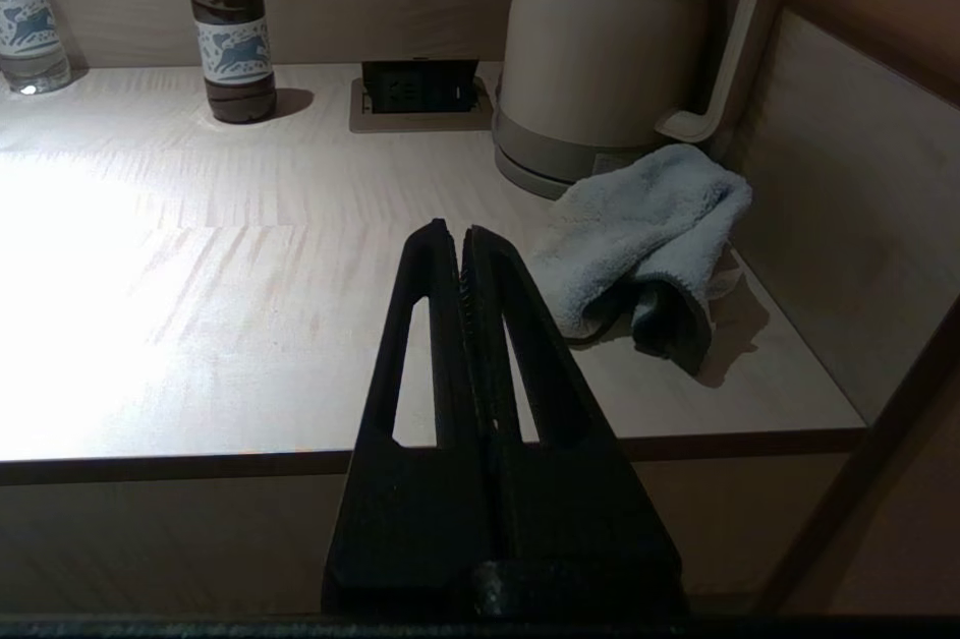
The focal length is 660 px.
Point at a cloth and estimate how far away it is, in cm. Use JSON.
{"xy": [633, 240], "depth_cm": 36.7}
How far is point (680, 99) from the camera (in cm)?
45.7
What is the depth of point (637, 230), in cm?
38.3
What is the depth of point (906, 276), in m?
0.308
